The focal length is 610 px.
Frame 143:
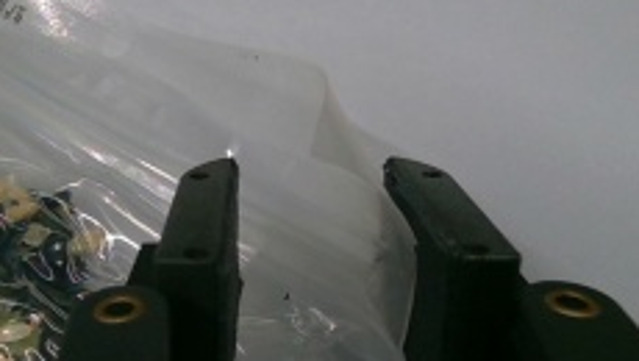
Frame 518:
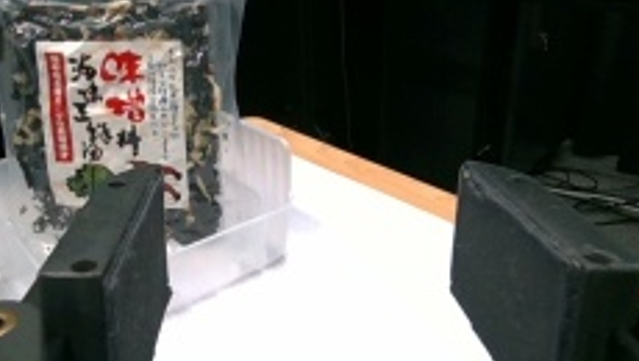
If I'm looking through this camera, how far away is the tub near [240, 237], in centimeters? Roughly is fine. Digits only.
42
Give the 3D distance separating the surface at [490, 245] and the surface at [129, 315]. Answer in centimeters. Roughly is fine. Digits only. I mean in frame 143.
4
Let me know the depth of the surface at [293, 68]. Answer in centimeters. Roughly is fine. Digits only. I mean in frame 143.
15
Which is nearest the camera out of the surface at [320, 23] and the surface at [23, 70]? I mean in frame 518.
surface at [23, 70]
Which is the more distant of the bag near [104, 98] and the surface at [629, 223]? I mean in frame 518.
surface at [629, 223]
